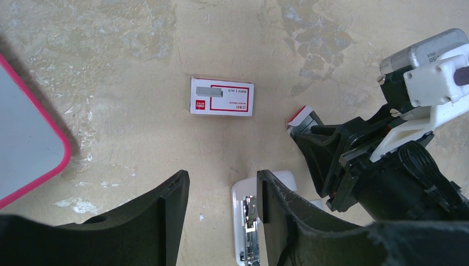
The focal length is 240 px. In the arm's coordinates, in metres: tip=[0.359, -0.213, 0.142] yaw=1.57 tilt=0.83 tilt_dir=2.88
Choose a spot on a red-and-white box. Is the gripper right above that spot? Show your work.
Red-and-white box: pixel (222, 98)
Going straight down, the gripper lands at: (200, 152)
Offset right in the picture: about 0.021 m
Offset up in the picture: about 0.059 m
Picture right, in the arm's axes = (cos(yaw), sin(yaw)) = (cos(1.57), sin(1.57)) = (0.001, 1.000)
Picture up, in the arm's axes = (-sin(yaw), cos(yaw)) = (-1.000, 0.001)
Move = offset right * picture right + offset up * picture up = 0.021 * (0.001, 1.000) + 0.059 * (-1.000, 0.001) = (-0.059, 0.021) m
Target = tip + move = (0.359, -0.213) + (-0.059, 0.021) = (0.300, -0.192) m
Length of the move = sqrt((-0.059)^2 + 0.021^2) = 0.063 m
Lined up (within 0.02 m)? 0.063 >= 0.02, so no
